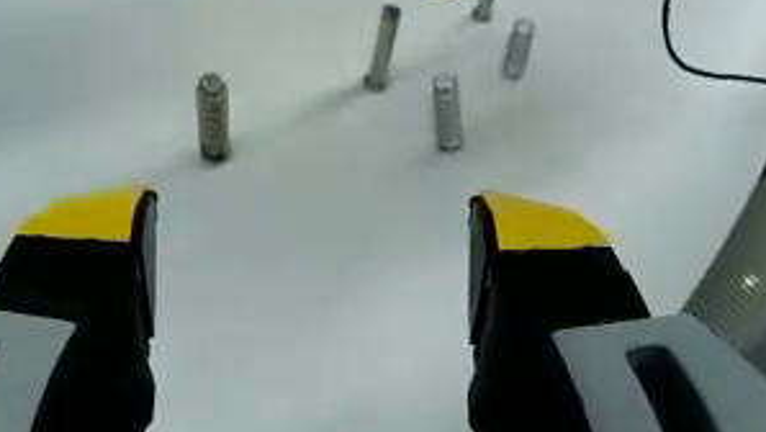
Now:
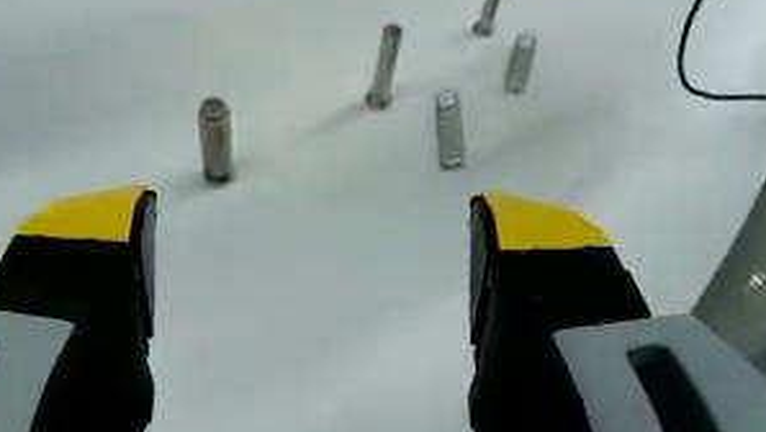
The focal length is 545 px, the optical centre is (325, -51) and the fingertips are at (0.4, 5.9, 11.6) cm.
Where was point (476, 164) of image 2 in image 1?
[474, 148]
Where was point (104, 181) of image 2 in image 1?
[102, 169]
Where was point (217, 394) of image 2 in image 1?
[215, 377]
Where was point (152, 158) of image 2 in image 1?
[151, 131]
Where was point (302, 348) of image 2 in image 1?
[299, 331]
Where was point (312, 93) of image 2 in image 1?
[309, 74]
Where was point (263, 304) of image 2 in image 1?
[261, 285]
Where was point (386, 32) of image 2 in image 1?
[385, 12]
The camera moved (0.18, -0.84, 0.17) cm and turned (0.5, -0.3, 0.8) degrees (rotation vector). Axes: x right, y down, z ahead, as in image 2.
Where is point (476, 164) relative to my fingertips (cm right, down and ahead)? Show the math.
Match in image 1: (474, 148)
Lens distortion: too large to triangulate
Depth ≈ 28.8 cm
Right of the camera ≈ 8.7 cm
Down from the camera ≈ 12.4 cm
From the fingertips = (right, down, depth) - fingertips = (8.7, 12.4, 28.8) - (0.4, 5.9, 11.6) = (8.3, 6.5, 17.2) cm
If I closed now, would that point be between the fingertips? no
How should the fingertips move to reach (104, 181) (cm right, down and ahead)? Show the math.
Match in image 1: (102, 169)
Lens distortion: too large to triangulate
Depth ≈ 25.9 cm
Right of the camera ≈ -12.0 cm
Down from the camera ≈ 12.5 cm
From the fingertips = (right, down, depth) - fingertips = (-12.0, 12.5, 25.9) - (0.4, 5.9, 11.6) = (-12.4, 6.6, 14.3) cm
If I closed now, would that point be between the fingertips? no
